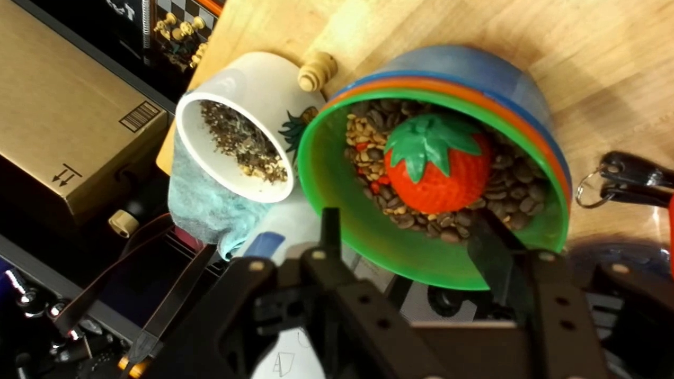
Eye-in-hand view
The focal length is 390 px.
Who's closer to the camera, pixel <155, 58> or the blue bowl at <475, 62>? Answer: The blue bowl at <475, 62>
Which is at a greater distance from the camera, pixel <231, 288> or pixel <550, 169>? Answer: Pixel <550, 169>
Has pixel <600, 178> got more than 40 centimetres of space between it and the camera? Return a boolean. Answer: False
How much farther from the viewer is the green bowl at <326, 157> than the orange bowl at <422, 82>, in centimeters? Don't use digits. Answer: Seven centimetres
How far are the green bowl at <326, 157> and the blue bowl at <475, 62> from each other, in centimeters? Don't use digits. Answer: Nine centimetres
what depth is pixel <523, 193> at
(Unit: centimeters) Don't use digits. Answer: Seventeen centimetres
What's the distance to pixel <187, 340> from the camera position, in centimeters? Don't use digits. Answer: Nine centimetres
